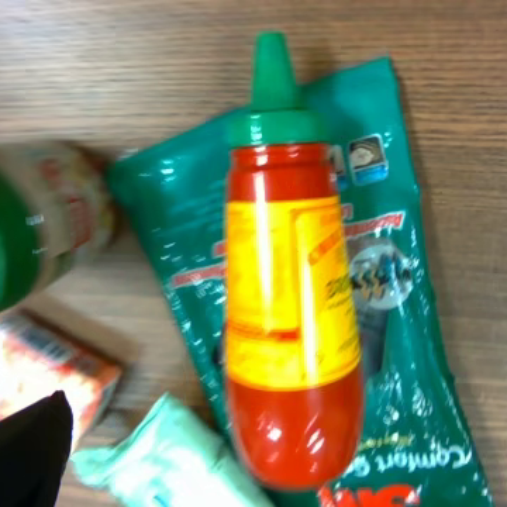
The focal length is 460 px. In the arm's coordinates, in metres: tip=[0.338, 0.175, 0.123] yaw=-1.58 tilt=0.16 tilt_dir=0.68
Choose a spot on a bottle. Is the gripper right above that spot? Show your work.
Bottle: pixel (290, 347)
Going straight down, the gripper lands at: (314, 281)
Offset right in the picture ≈ -0.008 m
Offset up in the picture ≈ -0.025 m
Picture right, in the arm's axes = (cos(yaw), sin(yaw)) = (cos(-1.58), sin(-1.58)) = (-0.009, -1.000)
Picture up, in the arm's axes = (-sin(yaw), cos(yaw)) = (1.000, -0.009)
Move = offset right × picture right + offset up × picture up = -0.008 × (-0.009, -1.000) + (-0.025) × (1.000, -0.009) = (-0.025, 0.008) m
New position = tip + move = (0.338, 0.175) + (-0.025, 0.008) = (0.313, 0.183) m
Distance to move = √((-0.025)² + 0.008²) = 0.026 m
Lined up (within 0.02 m)? 0.026 ≥ 0.02, so no
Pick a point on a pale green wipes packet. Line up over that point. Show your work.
Pale green wipes packet: pixel (172, 466)
Going straight down, the gripper lands at: (314, 281)
Offset right in the picture ≈ -0.074 m
Offset up in the picture ≈ -0.120 m
Picture right, in the arm's axes = (cos(yaw), sin(yaw)) = (cos(-1.58), sin(-1.58)) = (-0.009, -1.000)
Picture up, in the arm's axes = (-sin(yaw), cos(yaw)) = (1.000, -0.009)
Move = offset right × picture right + offset up × picture up = -0.074 × (-0.009, -1.000) + (-0.120) × (1.000, -0.009) = (-0.119, 0.075) m
New position = tip + move = (0.338, 0.175) + (-0.119, 0.075) = (0.219, 0.250) m
Distance to move = √((-0.119)² + 0.075²) = 0.141 m
Lined up before the move (within 0.02 m)? 0.141 ≥ 0.02, so no
